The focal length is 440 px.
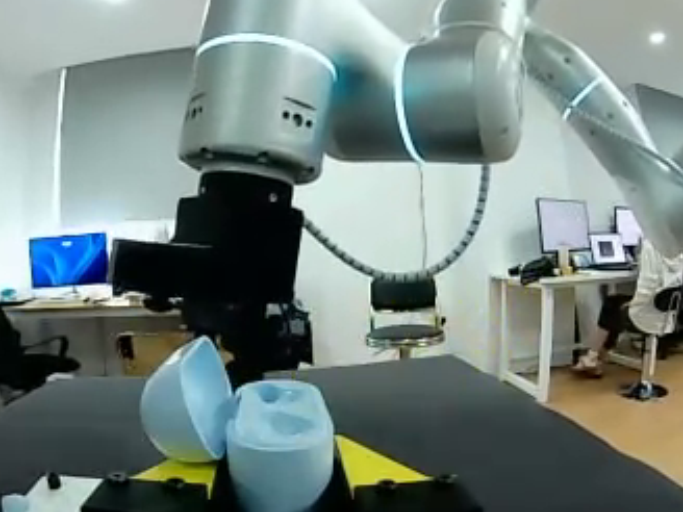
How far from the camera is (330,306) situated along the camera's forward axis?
2.839m

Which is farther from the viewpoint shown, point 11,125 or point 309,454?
point 11,125

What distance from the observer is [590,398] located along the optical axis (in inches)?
82.58

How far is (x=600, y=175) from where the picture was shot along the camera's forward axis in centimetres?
291.8

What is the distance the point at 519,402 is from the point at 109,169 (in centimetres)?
301.2

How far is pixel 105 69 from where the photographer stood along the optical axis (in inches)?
107.21

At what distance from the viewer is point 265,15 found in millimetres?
238

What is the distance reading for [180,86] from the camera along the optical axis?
279.8cm

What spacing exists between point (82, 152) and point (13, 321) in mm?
1315

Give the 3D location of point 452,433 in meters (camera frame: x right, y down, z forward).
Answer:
(0.114, 0.173, 0.399)

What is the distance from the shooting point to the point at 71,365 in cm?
194.8

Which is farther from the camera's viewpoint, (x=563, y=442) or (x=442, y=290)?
(x=442, y=290)

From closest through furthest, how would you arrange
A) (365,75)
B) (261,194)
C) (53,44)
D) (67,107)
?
(261,194), (365,75), (53,44), (67,107)

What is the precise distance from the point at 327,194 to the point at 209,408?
2.806m

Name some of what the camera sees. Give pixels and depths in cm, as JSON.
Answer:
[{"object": "pale blue earbud case", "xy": [277, 465], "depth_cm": 9.0}]

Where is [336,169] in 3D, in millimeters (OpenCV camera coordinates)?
(-28, -573, 2884)

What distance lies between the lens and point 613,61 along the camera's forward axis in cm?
296.0

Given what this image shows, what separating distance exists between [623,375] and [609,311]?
17.47 inches
